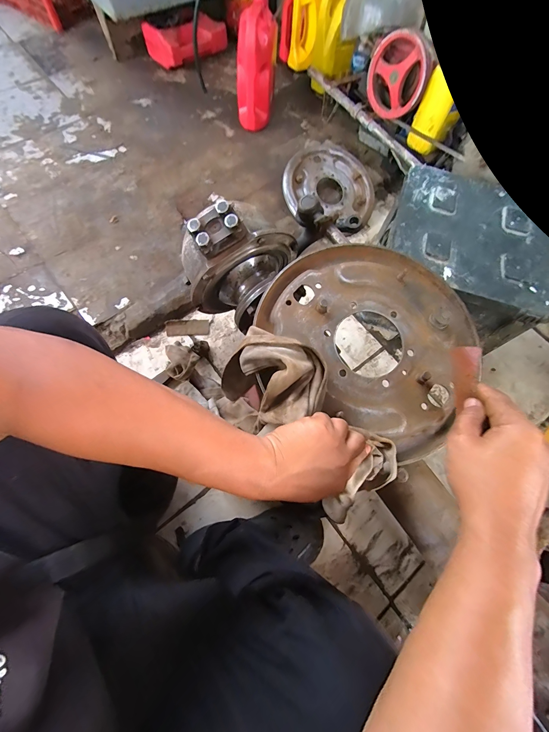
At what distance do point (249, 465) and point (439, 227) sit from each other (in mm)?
696

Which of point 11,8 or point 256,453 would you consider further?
point 11,8

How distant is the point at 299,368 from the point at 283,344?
0.038 m

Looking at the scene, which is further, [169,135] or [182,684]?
[169,135]

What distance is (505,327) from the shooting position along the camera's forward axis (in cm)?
66.6

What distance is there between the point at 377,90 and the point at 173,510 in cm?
122.9

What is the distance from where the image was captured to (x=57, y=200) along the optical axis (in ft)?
2.831

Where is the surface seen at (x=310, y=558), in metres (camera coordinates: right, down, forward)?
(0.070, 0.372, 0.573)

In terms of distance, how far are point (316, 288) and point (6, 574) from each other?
42.1cm

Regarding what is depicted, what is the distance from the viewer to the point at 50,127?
96.5 cm

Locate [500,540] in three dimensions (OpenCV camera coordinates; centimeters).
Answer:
(16.1, 12.5, 21.1)

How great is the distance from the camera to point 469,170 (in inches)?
31.54

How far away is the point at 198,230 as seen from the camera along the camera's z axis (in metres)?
0.395

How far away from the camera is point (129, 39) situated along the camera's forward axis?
1.031 meters

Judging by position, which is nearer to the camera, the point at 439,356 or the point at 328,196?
the point at 439,356

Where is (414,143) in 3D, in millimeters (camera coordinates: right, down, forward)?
(415, -659, 879)

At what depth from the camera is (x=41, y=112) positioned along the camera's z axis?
38.47 inches

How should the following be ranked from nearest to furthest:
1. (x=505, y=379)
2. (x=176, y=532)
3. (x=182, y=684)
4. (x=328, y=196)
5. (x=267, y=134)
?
(x=182, y=684)
(x=176, y=532)
(x=505, y=379)
(x=328, y=196)
(x=267, y=134)

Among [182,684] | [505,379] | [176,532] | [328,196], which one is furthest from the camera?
[328,196]

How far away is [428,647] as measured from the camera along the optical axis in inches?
7.82

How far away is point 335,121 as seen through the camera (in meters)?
1.022

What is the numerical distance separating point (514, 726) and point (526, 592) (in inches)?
2.74

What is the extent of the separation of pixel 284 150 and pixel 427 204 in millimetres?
552
